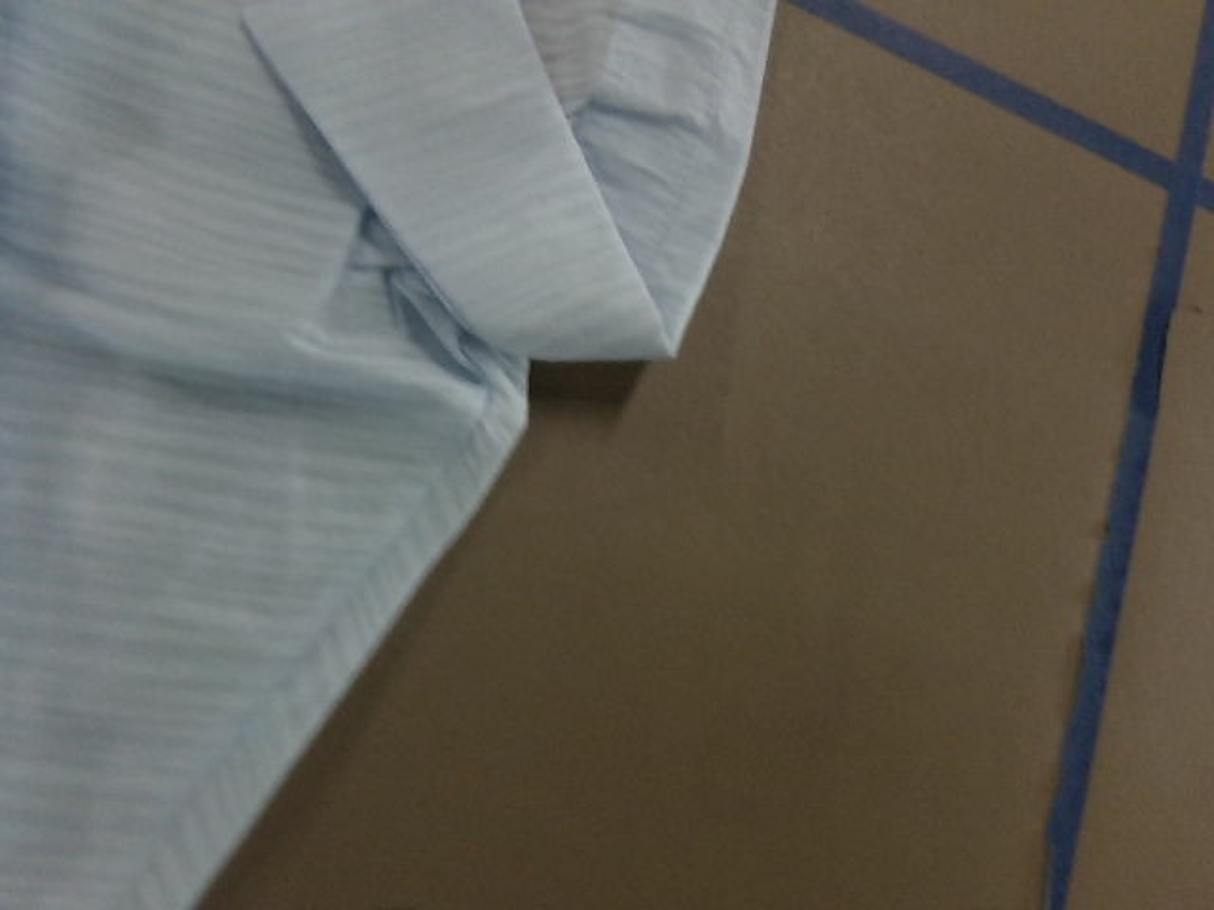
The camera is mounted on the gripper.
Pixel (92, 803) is 0 centimeters above the table.
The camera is 20 centimeters above the table.
